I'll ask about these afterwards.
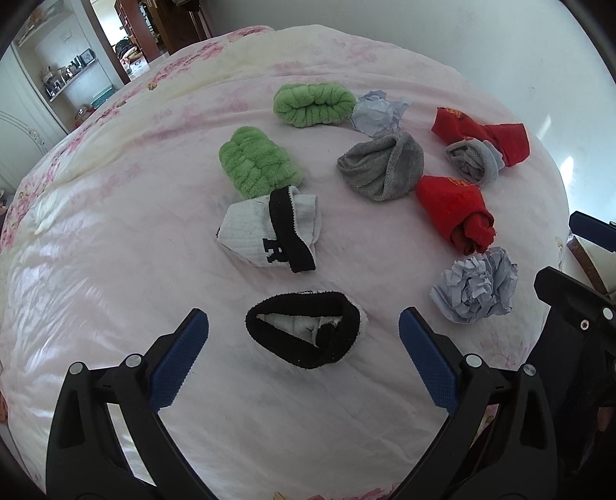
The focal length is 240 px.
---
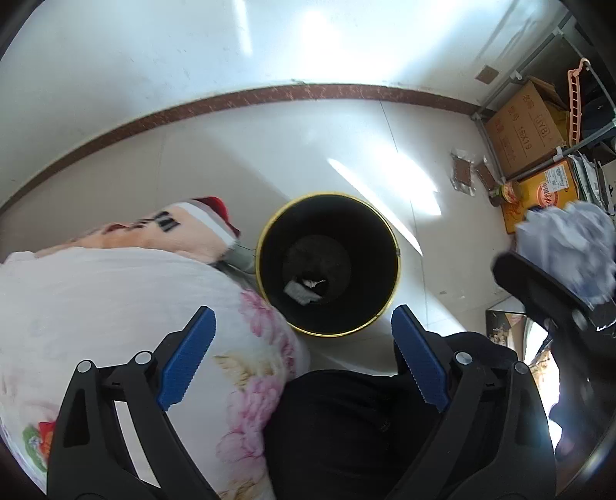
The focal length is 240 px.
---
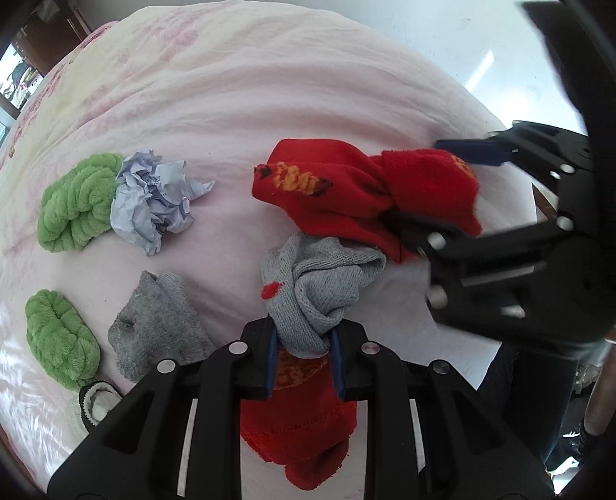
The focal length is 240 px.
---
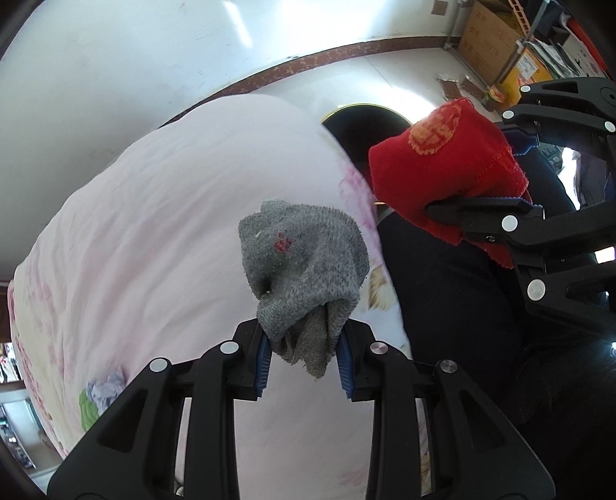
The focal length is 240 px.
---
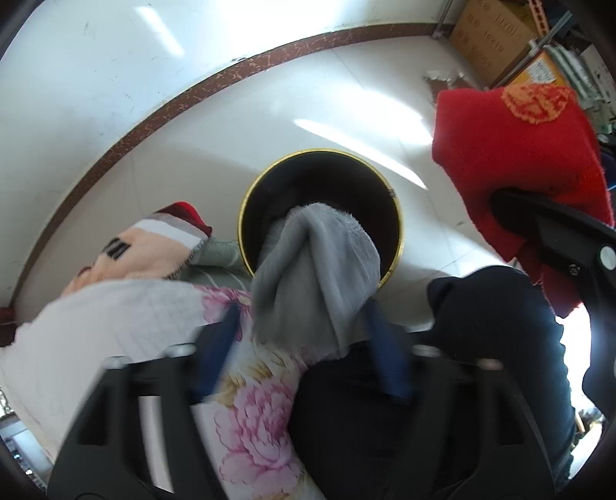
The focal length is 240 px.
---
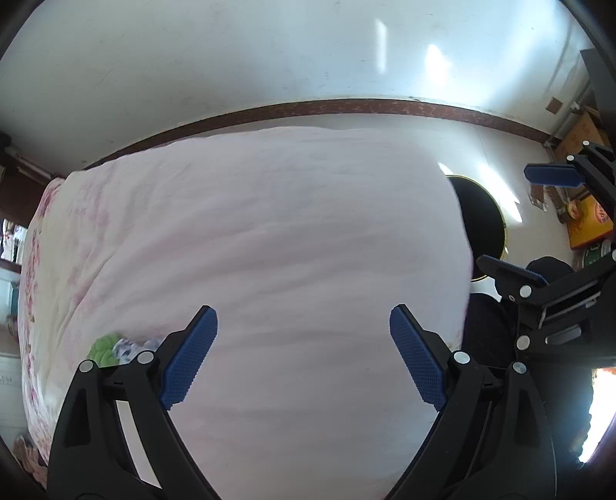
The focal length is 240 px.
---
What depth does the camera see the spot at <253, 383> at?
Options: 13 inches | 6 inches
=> 6 inches
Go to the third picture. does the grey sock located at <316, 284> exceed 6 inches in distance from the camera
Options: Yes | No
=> No
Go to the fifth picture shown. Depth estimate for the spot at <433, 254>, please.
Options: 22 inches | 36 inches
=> 22 inches
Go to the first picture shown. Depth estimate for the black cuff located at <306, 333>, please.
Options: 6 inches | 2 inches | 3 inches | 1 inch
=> 6 inches
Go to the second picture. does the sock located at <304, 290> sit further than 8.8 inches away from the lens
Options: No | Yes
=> Yes
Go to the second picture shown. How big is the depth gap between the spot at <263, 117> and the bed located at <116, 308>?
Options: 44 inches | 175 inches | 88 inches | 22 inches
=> 22 inches
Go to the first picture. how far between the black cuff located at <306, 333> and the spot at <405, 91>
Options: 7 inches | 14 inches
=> 14 inches
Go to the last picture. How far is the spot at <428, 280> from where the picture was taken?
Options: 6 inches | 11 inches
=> 6 inches
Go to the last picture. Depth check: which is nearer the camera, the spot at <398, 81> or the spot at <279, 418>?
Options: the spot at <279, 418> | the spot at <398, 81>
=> the spot at <279, 418>
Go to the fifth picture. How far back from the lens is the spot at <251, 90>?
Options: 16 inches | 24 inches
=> 24 inches
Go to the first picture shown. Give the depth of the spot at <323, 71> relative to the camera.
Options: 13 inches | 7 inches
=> 13 inches
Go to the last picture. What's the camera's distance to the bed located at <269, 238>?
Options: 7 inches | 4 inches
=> 7 inches
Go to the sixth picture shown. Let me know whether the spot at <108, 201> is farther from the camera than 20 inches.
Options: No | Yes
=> No
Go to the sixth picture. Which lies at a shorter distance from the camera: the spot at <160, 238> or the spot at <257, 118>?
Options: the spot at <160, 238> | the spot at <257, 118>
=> the spot at <160, 238>
